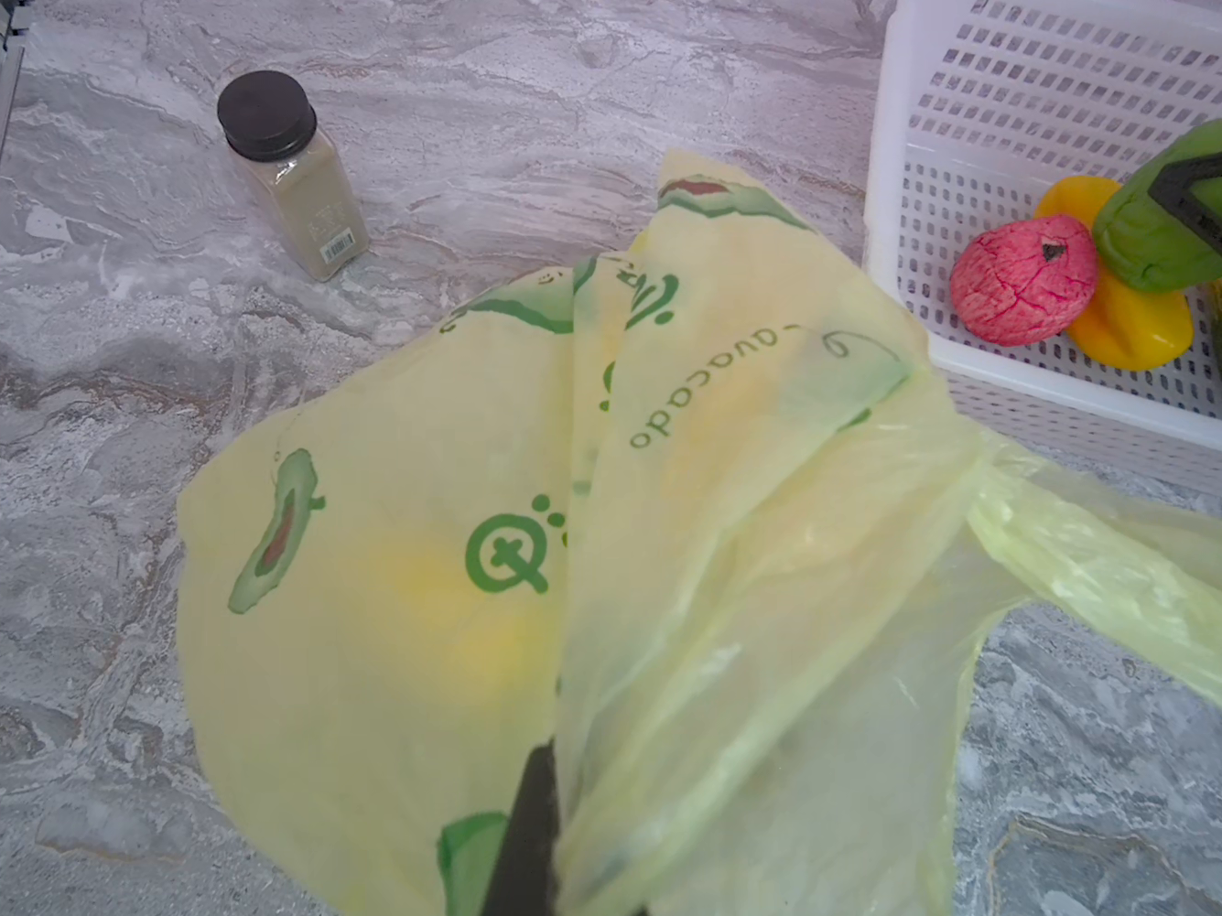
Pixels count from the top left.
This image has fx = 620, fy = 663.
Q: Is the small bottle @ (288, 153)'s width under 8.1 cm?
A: Yes.
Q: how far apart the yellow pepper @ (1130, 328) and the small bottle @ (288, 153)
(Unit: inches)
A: Estimated: 18.5 in.
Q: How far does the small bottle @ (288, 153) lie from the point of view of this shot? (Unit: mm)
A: It's 303 mm away.
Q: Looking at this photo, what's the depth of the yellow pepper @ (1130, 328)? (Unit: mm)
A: Close to 353 mm.
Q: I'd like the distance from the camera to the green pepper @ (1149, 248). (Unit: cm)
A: It's roughly 32.4 cm from the lens.
